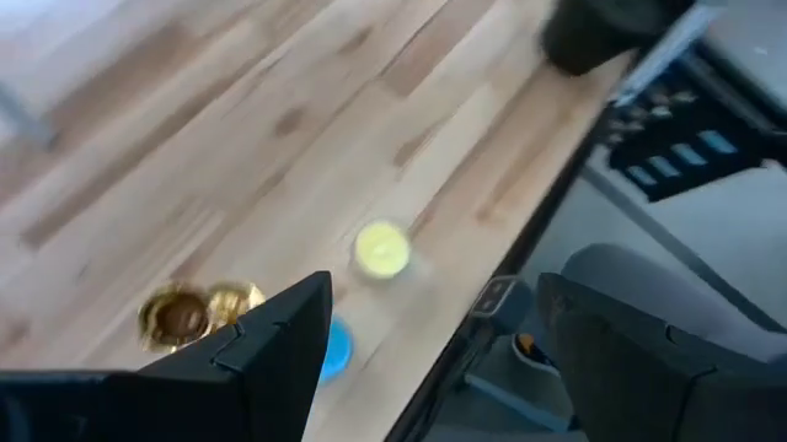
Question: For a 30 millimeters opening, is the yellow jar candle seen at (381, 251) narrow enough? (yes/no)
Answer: No

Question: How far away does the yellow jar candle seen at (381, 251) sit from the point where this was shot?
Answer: I'd say 13.5 inches.

